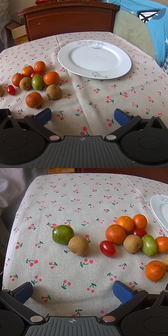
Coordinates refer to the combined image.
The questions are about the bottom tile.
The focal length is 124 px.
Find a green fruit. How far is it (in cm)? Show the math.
Pixel: (62, 234)
Edge pixels: (52, 234), (74, 234)
Size in the image = 74 - 52 = 22 px
Physical size ≈ 3.1 cm
Distance from the camera = focal length × physical size / size in the image = 124 × 3.1 / 22 = 17.5 cm
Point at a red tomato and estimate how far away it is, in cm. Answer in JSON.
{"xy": [107, 248], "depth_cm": 16.5}
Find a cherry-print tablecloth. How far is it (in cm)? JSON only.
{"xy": [81, 205], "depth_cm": 23.8}
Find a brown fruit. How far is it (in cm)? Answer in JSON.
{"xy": [78, 245], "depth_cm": 16.0}
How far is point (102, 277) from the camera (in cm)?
15.7
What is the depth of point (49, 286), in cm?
15.1
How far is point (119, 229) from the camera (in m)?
0.169
